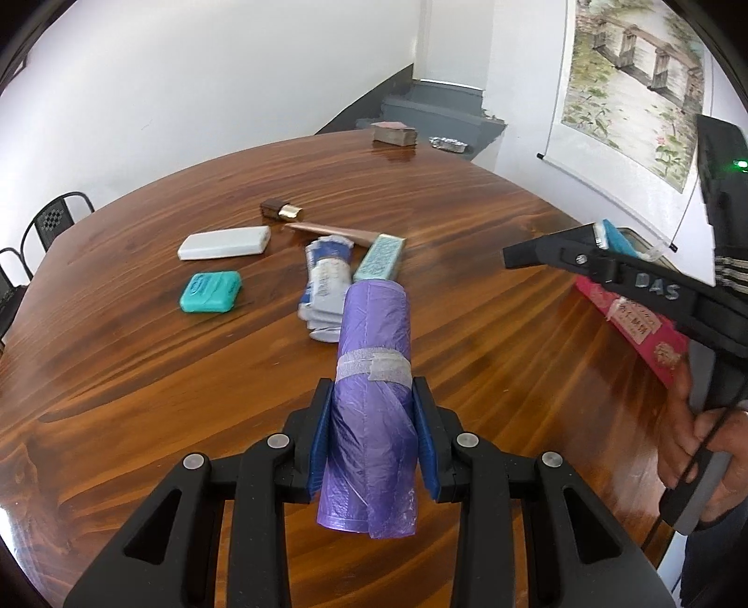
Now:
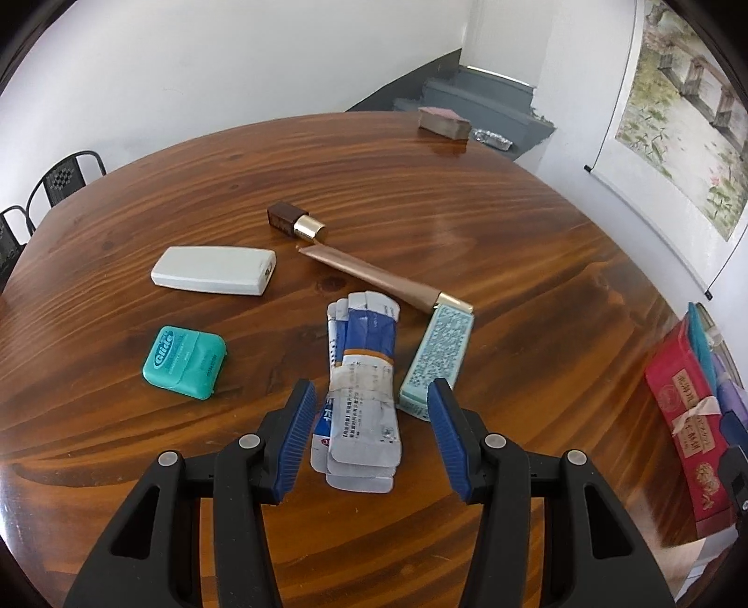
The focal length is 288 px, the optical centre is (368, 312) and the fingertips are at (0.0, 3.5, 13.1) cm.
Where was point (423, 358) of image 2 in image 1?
[368, 260]
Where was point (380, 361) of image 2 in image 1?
[340, 261]
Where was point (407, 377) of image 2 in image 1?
[358, 270]
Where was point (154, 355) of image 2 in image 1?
[189, 289]
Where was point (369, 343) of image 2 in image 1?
[333, 254]
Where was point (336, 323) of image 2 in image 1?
[313, 251]
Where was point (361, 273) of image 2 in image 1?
[329, 230]
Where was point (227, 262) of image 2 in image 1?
[235, 236]
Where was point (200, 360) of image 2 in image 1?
[225, 284]
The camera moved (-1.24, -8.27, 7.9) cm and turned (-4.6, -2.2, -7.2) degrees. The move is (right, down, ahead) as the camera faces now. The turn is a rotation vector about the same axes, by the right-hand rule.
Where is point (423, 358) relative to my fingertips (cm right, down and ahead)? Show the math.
In image 1: (368, 260)
Lens distortion: small
With the camera's turn undone = (368, 260) rotated by (4.6, 2.2, 7.2) degrees = (387, 237)
Parallax in y = 237 - 358 = -121 px
Pixels from centre = 237 - 312 = -75 px
Depth = (focal length * move down - pixels from centre * move ahead) / parallax = (288 * (-8.27) - (-75) * 7.9) / (-121) = (-2381.76 - (-592.5)) / (-121) = -1789.26 / (-121) = 14.8 cm
Right of the camera = (x - centre x) * depth / focal length = (423 - 368) * 14.8 / 288 = 2.8 cm
Down from the camera = (y - centre y) * depth / focal length = (358 - 312) * 14.8 / 288 = 2.4 cm
Offset = (right, down, depth) - fingertips = (2.8, 2.4, 14.8) - (0.0, 3.5, 13.1) = (2.8, -1.1, 1.7) cm
Would closing now pinch that exact spot? no
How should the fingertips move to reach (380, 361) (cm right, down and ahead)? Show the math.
In image 1: (340, 261)
Lens distortion: small
With the camera's turn undone = (340, 261) rotated by (4.6, 2.2, 7.2) degrees = (359, 234)
Parallax in y = 234 - 361 = -127 px
Pixels from centre = 234 - 312 = -78 px
Depth = (focal length * move down - pixels from centre * move ahead) / parallax = (288 * (-8.27) - (-78) * 7.9) / (-127) = (-2381.76 - (-616.2)) / (-127) = -1765.56 / (-127) = 13.9 cm
Right of the camera = (x - centre x) * depth / focal length = (380 - 368) * 13.9 / 288 = 0.6 cm
Down from the camera = (y - centre y) * depth / focal length = (361 - 312) * 13.9 / 288 = 2.4 cm
Offset = (right, down, depth) - fingertips = (0.6, 2.4, 13.9) - (0.0, 3.5, 13.1) = (0.6, -1.1, 0.8) cm
Would closing now pinch that exact spot? maybe
